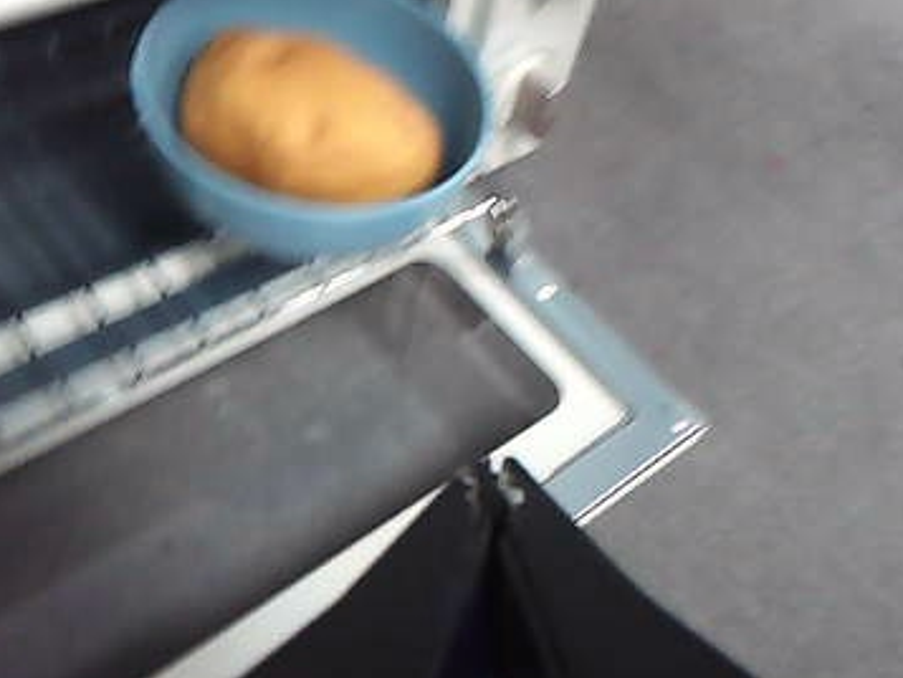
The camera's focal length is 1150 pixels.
real length of the potato at (284,110) in m?
0.094m
